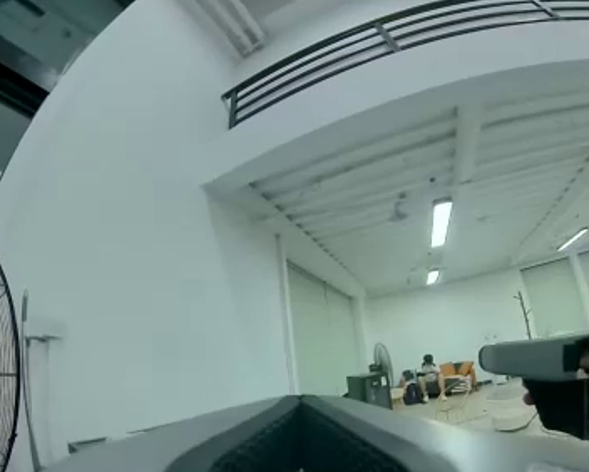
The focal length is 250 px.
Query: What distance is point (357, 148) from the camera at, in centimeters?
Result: 199.9cm
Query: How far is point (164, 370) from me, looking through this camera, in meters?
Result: 1.082m
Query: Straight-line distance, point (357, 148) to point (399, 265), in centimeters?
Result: 314.9cm
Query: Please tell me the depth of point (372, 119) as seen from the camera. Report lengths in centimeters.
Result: 148.6cm
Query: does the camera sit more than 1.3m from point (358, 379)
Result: Yes
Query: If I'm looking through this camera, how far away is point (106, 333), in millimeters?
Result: 893mm
